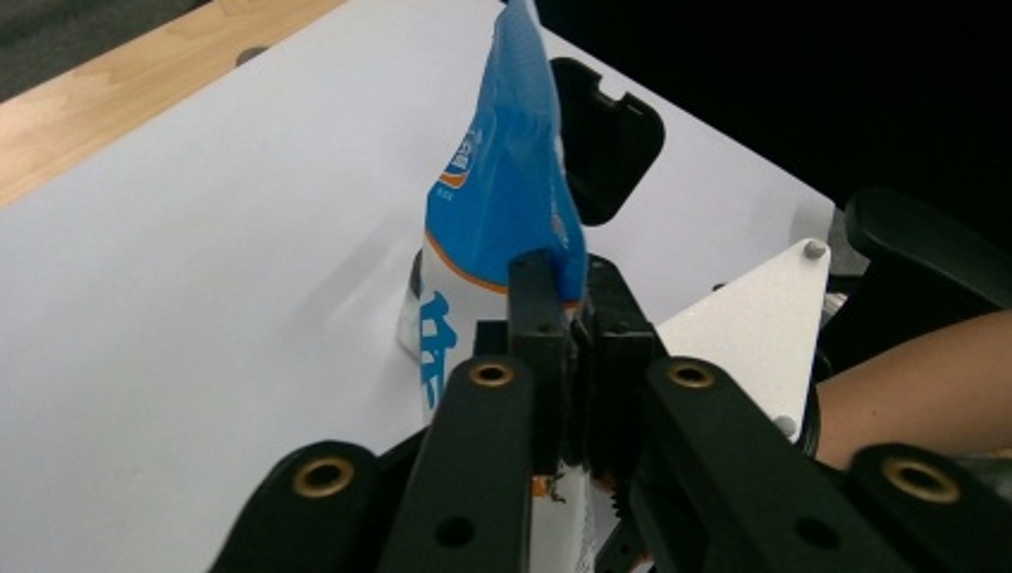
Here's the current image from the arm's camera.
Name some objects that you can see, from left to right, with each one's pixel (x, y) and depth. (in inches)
1. black plastic part: [466, 497], 2.4 in
2. black plastic part: [609, 146], 10.2 in
3. black chair armrest: [889, 228], 16.9 in

